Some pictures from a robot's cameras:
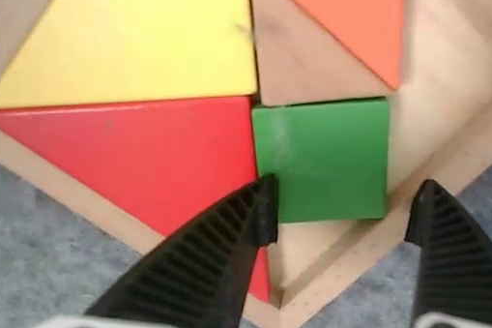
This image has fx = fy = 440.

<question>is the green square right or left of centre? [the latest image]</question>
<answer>right</answer>
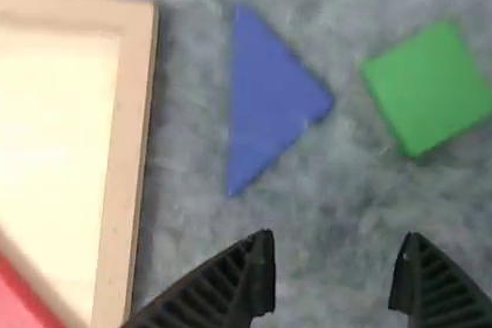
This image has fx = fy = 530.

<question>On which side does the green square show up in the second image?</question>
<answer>right</answer>
